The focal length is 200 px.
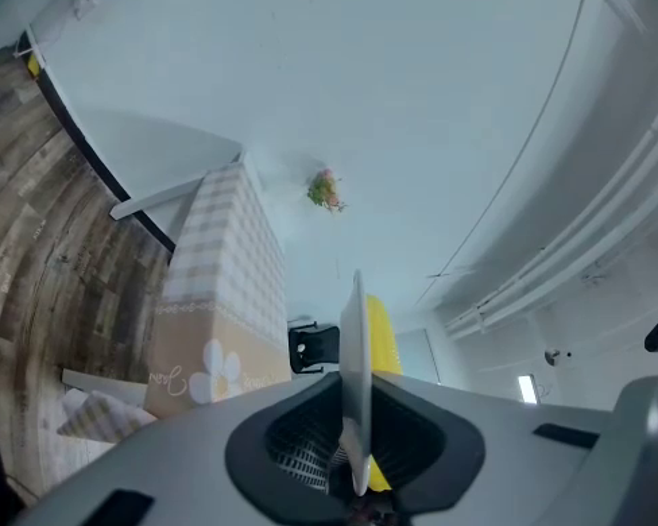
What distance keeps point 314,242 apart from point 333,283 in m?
0.605

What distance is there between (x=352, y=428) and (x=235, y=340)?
0.451 m

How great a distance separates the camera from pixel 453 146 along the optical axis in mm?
753

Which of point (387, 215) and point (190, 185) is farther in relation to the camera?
point (387, 215)

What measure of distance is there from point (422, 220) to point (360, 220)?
1.313 ft

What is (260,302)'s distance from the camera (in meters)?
0.684

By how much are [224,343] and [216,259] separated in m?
0.196

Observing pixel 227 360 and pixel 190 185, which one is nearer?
pixel 227 360

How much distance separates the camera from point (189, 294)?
0.418m

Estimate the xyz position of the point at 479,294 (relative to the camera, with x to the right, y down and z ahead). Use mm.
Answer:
(2266, 463, 2574)

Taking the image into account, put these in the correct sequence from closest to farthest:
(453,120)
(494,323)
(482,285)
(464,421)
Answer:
(464,421)
(453,120)
(494,323)
(482,285)

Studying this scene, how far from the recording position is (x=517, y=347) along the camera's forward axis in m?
1.964

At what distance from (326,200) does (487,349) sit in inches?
131.43

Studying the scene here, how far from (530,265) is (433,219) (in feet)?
3.481

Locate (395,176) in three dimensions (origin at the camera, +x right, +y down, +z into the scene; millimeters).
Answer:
(308, -414, 888)

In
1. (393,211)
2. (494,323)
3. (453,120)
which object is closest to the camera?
(453,120)

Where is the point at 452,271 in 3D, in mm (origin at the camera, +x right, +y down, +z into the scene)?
(1221, 78, 1801)

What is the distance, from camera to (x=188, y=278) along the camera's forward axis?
1.444 ft

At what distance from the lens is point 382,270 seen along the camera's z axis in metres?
1.634

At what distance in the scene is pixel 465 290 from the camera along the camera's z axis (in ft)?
7.643

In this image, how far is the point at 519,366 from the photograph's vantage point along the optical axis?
6.122ft

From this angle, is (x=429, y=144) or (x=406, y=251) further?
(x=406, y=251)

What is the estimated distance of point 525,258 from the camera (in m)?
1.760
